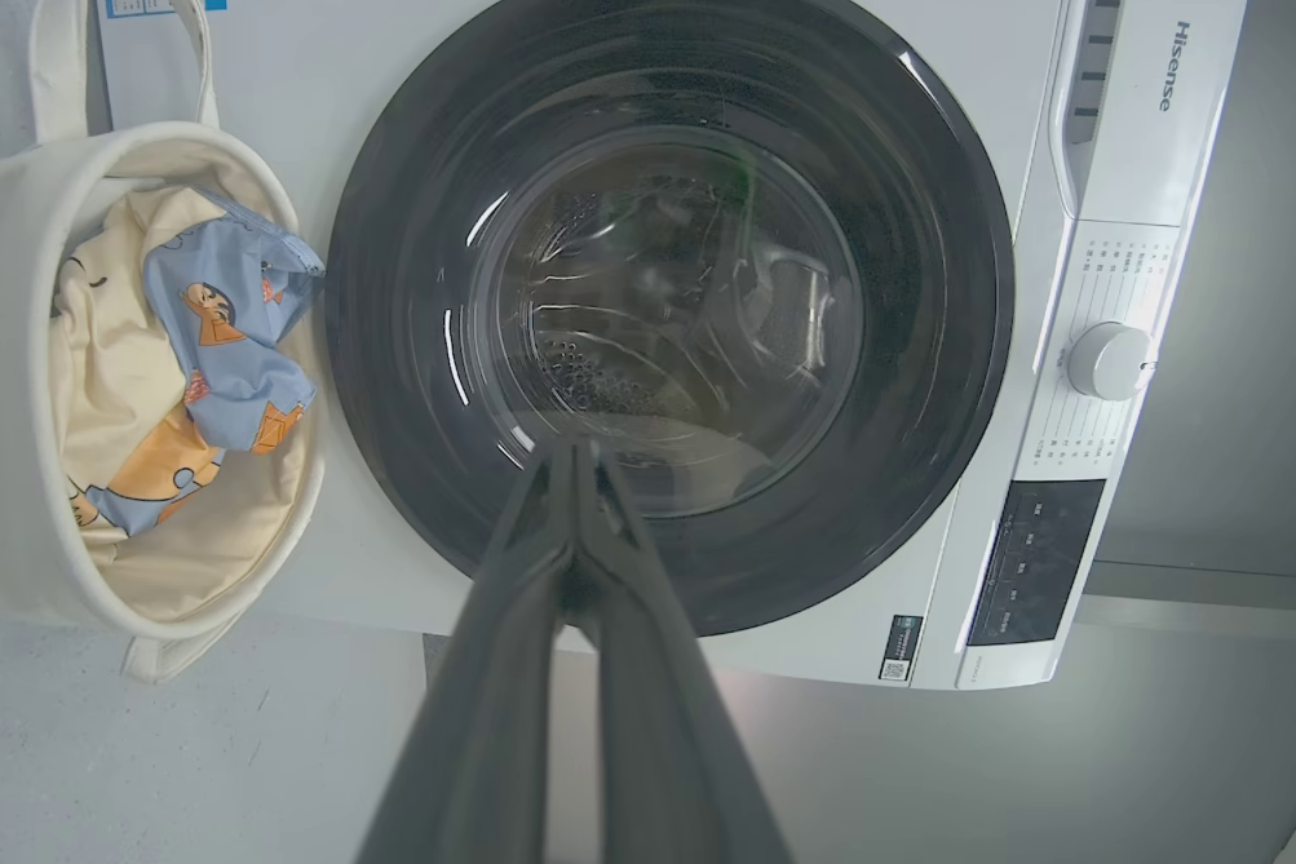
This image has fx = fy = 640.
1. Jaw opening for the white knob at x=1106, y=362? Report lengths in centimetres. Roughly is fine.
That'd be about 5 cm.
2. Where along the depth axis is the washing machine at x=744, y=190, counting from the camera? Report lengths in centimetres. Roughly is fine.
About 47 cm.
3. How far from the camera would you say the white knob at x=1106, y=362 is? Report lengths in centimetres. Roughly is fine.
Close to 45 cm.
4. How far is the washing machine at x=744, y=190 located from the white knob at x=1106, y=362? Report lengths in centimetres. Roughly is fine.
I get 29 cm.
